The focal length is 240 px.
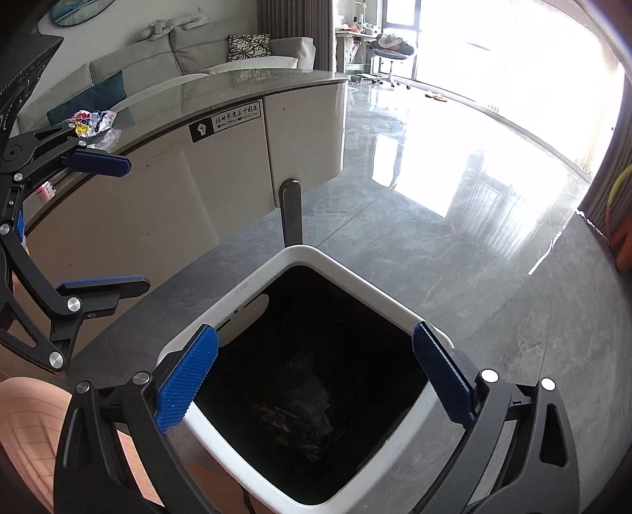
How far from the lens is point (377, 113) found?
148.5 cm

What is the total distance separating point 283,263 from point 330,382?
0.910 feet

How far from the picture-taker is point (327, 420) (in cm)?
35.5

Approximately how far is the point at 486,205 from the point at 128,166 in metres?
1.08

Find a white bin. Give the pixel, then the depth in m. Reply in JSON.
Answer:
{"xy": [367, 292], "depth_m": 0.220}

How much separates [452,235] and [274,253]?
0.54 metres

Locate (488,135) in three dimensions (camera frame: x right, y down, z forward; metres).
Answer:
(1.478, -1.064, 1.483)

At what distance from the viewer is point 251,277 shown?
0.23 m

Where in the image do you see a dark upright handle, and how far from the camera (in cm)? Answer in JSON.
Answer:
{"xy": [290, 215], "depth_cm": 50.2}

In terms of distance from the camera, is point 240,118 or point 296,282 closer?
point 296,282

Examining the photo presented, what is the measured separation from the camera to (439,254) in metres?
0.62

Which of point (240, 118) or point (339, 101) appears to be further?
point (339, 101)

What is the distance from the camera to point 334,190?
80.7cm

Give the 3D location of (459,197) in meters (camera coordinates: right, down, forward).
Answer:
(0.570, -0.249, 0.818)

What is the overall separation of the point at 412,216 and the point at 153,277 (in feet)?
2.35

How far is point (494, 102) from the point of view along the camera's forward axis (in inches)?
79.35

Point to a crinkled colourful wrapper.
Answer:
(93,120)

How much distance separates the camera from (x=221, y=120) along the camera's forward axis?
10.96 inches

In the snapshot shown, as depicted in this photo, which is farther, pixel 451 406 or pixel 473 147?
pixel 473 147

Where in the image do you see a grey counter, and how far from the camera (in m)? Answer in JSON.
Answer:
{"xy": [237, 82], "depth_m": 0.381}

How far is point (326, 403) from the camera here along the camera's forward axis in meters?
0.38
